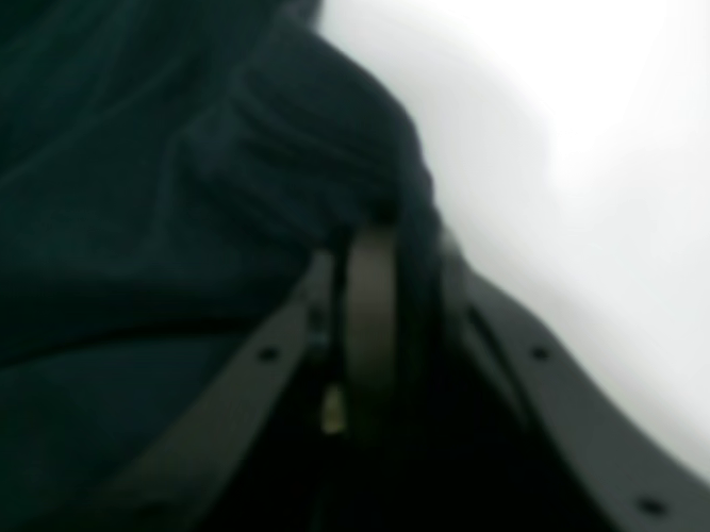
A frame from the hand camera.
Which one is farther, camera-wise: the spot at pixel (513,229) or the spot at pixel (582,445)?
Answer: The spot at pixel (513,229).
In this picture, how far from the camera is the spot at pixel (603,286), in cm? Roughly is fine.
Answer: 10 cm.
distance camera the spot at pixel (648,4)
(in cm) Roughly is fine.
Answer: 10 cm.
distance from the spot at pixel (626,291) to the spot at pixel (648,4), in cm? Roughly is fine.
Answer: 5 cm.
